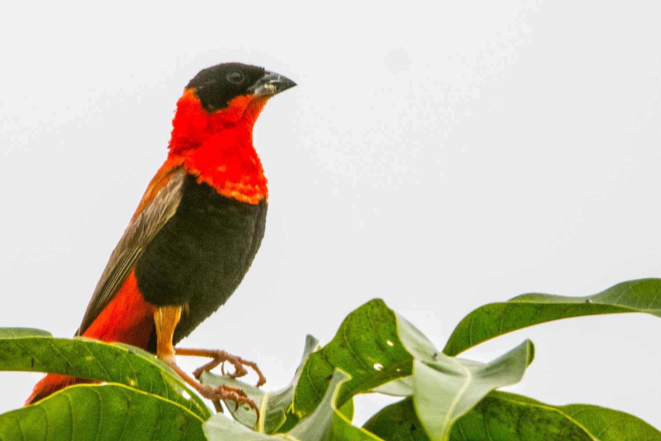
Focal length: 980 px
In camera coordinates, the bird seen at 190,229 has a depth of 27 cm.
